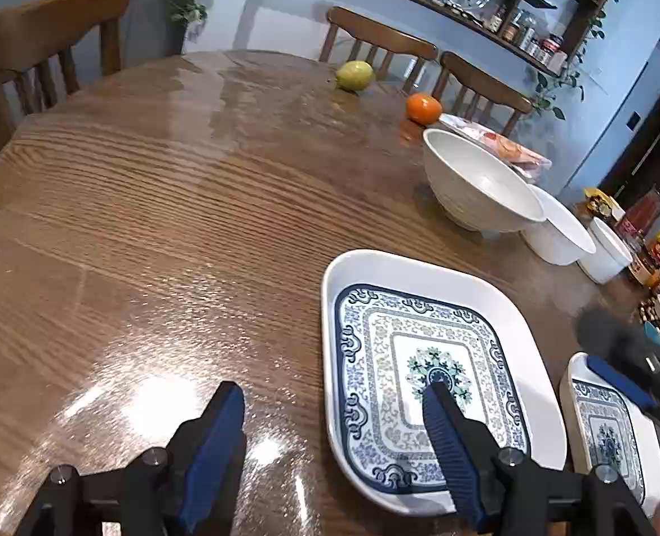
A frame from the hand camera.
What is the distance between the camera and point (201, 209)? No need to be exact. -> 21 centimetres
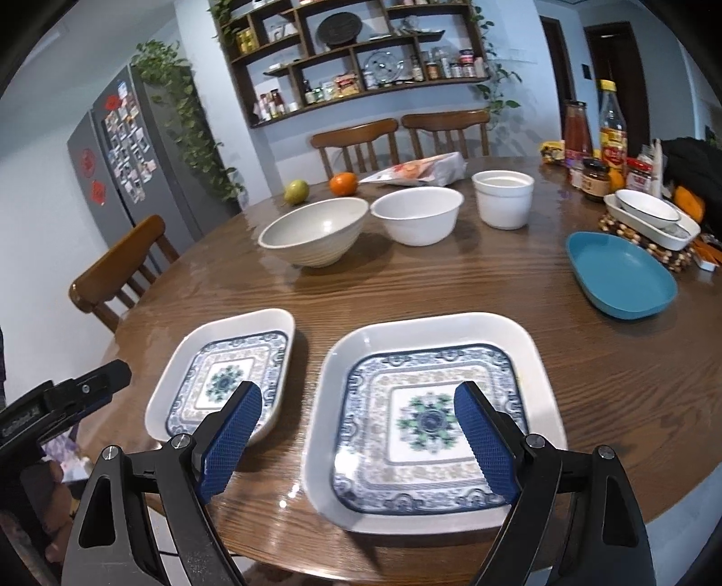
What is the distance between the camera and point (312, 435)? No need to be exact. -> 15 centimetres
